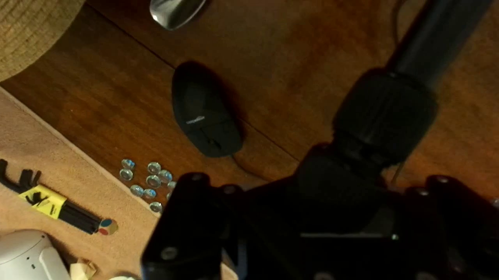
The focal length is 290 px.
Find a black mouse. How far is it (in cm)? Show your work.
Position in the image: (206, 113)
Edges: (179, 65), (226, 156)
Span in the image = √((226 − 179)² + (156 − 65)²) = 102 px
True span ≈ 10.7 cm
Distance = focal length × true span / span in the image = 290 × 10.7 / 102 = 30.4 cm
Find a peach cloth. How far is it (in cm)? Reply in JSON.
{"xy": [78, 179], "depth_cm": 42.2}
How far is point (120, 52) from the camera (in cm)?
29.9
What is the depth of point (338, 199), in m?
0.10
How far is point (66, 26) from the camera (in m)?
0.19
